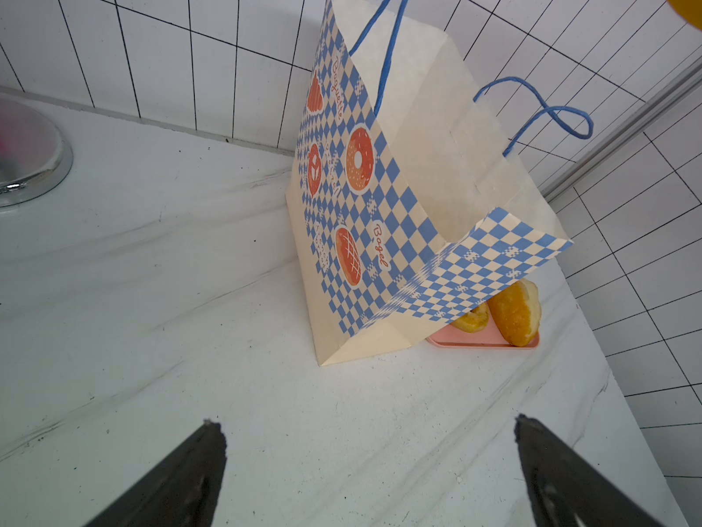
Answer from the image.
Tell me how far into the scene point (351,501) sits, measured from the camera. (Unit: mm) Depth: 334mm.
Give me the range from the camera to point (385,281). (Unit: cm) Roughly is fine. It's about 22cm away.
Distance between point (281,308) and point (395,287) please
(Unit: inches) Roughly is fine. Looks like 9in.
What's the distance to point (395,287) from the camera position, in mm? About 212mm from the camera.
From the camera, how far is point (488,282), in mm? The depth is 242mm.
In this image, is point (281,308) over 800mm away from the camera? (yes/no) No.
